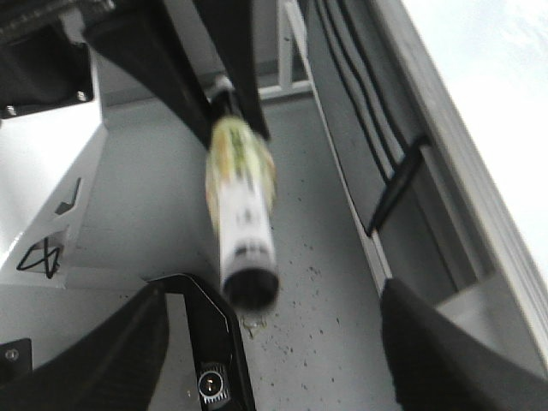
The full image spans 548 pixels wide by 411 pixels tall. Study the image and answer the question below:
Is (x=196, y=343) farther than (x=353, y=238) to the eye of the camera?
No

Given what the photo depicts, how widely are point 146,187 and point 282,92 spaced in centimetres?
47.4

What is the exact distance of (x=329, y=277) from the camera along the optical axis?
3.467 ft

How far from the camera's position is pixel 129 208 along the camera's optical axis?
1149mm

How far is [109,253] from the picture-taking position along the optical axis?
1091 millimetres

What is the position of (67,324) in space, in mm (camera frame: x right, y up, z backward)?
(-264, -160, -532)

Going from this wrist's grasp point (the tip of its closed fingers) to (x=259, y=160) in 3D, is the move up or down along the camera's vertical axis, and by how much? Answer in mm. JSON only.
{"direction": "up", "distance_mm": 44}

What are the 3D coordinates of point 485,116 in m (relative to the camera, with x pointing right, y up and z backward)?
(0.140, 0.054, -0.284)

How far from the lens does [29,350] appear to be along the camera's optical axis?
1.121ft

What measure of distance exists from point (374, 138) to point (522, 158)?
0.902ft

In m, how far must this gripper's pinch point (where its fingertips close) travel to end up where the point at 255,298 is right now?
0.018

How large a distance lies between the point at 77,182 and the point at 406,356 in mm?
461

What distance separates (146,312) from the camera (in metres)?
0.092

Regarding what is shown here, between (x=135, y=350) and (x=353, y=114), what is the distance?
54.5 centimetres

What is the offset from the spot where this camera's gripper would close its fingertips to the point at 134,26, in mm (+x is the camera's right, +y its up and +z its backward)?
(-46, 85, -16)

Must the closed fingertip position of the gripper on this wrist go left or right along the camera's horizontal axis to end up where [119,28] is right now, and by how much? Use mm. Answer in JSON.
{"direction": "left", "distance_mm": 50}

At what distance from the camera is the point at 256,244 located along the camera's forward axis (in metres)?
0.110

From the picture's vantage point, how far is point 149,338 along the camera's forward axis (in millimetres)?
92

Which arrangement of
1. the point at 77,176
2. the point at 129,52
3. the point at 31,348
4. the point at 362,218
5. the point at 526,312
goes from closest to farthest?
the point at 129,52 < the point at 526,312 < the point at 31,348 < the point at 77,176 < the point at 362,218

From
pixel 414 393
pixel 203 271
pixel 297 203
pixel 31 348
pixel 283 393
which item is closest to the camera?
pixel 414 393

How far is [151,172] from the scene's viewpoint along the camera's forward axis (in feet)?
3.939

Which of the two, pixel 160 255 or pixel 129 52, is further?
pixel 160 255

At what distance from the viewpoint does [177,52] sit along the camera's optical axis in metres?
0.155

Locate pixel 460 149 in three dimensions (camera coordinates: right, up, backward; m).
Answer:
(0.126, 0.033, -0.291)

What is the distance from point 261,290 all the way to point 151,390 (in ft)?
0.110

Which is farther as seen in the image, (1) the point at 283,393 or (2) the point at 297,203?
(2) the point at 297,203
